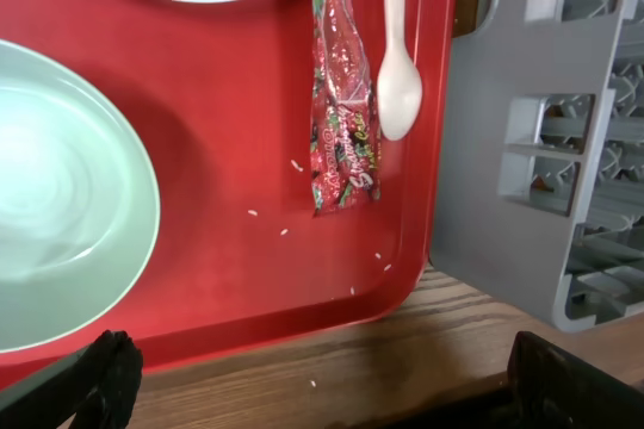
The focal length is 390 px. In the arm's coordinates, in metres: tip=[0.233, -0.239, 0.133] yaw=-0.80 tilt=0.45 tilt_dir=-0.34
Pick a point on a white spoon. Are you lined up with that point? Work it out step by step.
White spoon: at (400, 84)
Going straight down, the gripper lands at: (224, 213)
Offset right in the image ~ 0.106 m
Offset up in the image ~ 0.074 m
Image right, in the arm's axes = (cos(yaw), sin(yaw)) = (cos(-0.80), sin(-0.80)) = (0.697, -0.717)
Image up, in the arm's axes = (-sin(yaw), cos(yaw)) = (0.717, 0.697)
Move = offset right * image right + offset up * image up = 0.106 * (0.697, -0.717) + 0.074 * (0.717, 0.697) = (0.127, -0.024) m
Goal = tip + move = (0.233, -0.239) + (0.127, -0.024) = (0.360, -0.263) m
Distance to move = sqrt(0.127**2 + (-0.024)**2) = 0.129 m
Lined up (within 0.02 m)? 0.129 >= 0.02, so no
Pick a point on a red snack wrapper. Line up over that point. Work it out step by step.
Red snack wrapper: at (344, 109)
Going straight down, the gripper lands at: (224, 213)
Offset right in the image ~ 0.068 m
Offset up in the image ~ 0.059 m
Image right, in the arm's axes = (cos(yaw), sin(yaw)) = (cos(-0.80), sin(-0.80)) = (0.697, -0.717)
Image up, in the arm's axes = (-sin(yaw), cos(yaw)) = (0.717, 0.697)
Move = offset right * image right + offset up * image up = 0.068 * (0.697, -0.717) + 0.059 * (0.717, 0.697) = (0.090, -0.008) m
Goal = tip + move = (0.233, -0.239) + (0.090, -0.008) = (0.323, -0.247) m
Distance to move = sqrt(0.090**2 + (-0.008)**2) = 0.090 m
Already lined up (within 0.02 m)? 0.090 >= 0.02, so no
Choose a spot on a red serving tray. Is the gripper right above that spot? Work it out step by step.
Red serving tray: at (200, 67)
Going straight down, the gripper lands at: (224, 213)
Offset right in the image ~ -0.008 m
Offset up in the image ~ 0.079 m
Image right, in the arm's axes = (cos(yaw), sin(yaw)) = (cos(-0.80), sin(-0.80)) = (0.697, -0.717)
Image up, in the arm's axes = (-sin(yaw), cos(yaw)) = (0.717, 0.697)
Move = offset right * image right + offset up * image up = -0.008 * (0.697, -0.717) + 0.079 * (0.717, 0.697) = (0.051, 0.061) m
Goal = tip + move = (0.233, -0.239) + (0.051, 0.061) = (0.284, -0.178) m
Distance to move = sqrt(0.051**2 + 0.061**2) = 0.080 m
Lined up (within 0.02 m)? 0.080 >= 0.02, so no
